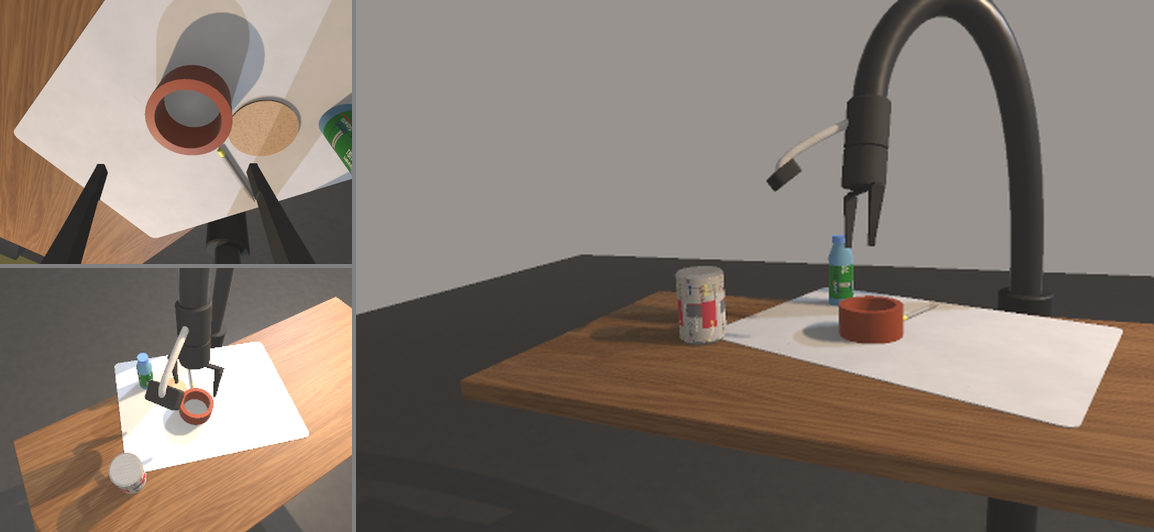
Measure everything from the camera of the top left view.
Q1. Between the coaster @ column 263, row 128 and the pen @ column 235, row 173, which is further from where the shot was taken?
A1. pen

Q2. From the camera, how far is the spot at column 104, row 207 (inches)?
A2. 17.8

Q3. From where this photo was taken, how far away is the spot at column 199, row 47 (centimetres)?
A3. 22.4

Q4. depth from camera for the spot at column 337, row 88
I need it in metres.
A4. 0.221

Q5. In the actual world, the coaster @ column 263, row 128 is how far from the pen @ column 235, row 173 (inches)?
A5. 3.4

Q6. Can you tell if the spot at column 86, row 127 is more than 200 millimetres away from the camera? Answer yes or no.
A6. yes

